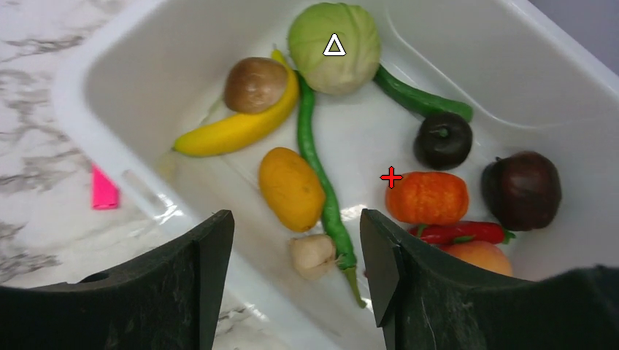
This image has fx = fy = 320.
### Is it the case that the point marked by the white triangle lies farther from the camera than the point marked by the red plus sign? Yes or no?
no

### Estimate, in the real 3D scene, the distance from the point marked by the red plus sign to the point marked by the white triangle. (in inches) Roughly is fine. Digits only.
6

